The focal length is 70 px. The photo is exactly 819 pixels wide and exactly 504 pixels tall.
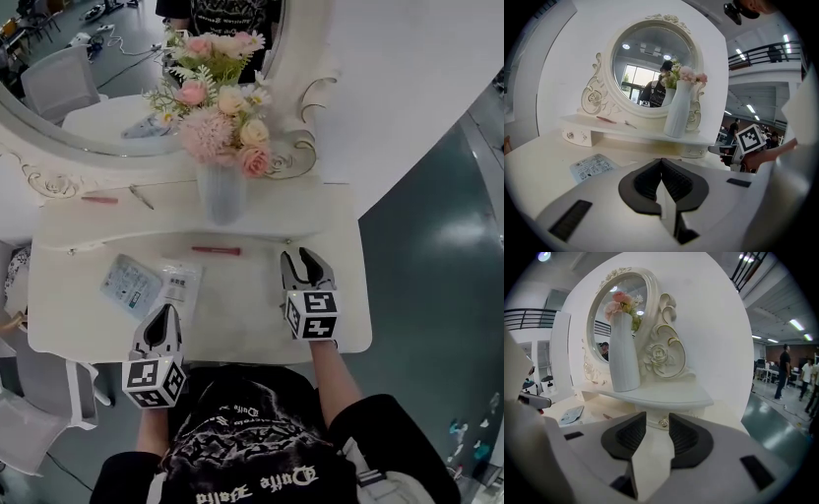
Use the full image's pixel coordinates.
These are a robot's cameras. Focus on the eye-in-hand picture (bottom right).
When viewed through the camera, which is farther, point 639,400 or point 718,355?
point 718,355

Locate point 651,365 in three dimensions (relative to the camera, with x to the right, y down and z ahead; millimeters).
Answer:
(-25, -43, 264)

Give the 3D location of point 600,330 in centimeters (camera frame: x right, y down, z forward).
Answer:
(-35.3, -29.1, 33.6)

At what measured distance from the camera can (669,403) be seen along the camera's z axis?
12.8 centimetres

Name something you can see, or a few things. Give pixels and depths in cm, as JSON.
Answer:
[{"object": "small drawer", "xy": [654, 420], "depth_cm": 16.2}, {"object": "shelf", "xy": [662, 395], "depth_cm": 16.2}]

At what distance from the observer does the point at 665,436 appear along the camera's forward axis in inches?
5.72

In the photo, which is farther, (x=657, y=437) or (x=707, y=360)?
(x=707, y=360)

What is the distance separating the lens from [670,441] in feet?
0.426

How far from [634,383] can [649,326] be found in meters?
0.199

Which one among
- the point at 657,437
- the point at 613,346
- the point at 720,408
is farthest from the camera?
the point at 720,408

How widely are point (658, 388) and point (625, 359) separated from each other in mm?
122

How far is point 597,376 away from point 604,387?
19.8 cm

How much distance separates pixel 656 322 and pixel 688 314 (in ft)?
0.374

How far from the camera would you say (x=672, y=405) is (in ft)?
0.410

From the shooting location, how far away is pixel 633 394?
18.2 centimetres

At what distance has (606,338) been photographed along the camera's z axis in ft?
1.113

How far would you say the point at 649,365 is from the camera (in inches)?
10.53

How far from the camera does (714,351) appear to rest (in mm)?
206
